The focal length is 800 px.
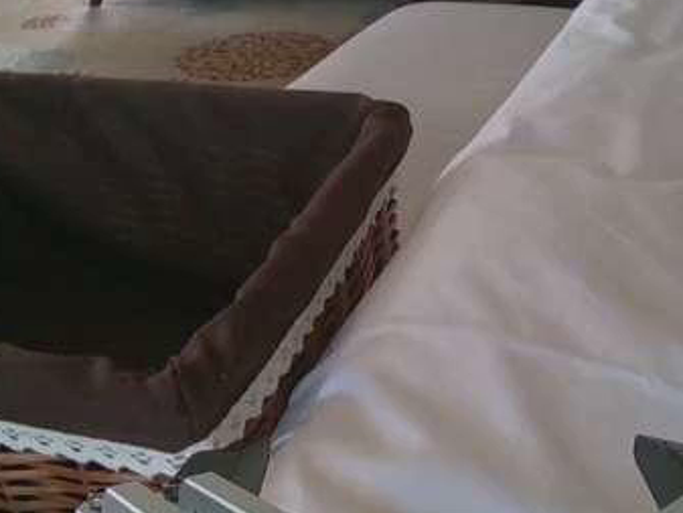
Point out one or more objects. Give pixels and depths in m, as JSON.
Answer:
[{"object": "basket", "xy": [65, 384], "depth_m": 0.327}]

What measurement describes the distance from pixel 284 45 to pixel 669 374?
2.622m

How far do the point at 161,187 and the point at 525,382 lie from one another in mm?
391

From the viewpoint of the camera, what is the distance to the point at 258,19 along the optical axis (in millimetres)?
3110

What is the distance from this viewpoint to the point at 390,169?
0.507 metres

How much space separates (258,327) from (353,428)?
0.070 meters

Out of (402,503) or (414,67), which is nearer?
(402,503)

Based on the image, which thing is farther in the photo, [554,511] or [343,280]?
[343,280]

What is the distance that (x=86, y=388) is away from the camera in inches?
12.75

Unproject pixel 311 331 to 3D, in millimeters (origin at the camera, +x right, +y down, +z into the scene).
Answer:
(-15, 39, 415)

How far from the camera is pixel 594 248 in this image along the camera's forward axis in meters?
0.393

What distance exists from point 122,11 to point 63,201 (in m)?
2.869

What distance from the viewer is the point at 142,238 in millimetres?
656

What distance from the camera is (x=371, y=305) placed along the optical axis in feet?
1.282

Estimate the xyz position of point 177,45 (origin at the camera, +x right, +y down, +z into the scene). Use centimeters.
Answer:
(-57.1, -73.9, 287.0)

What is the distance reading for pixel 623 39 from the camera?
0.717m

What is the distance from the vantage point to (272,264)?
380 mm

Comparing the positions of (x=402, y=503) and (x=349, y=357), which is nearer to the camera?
(x=402, y=503)
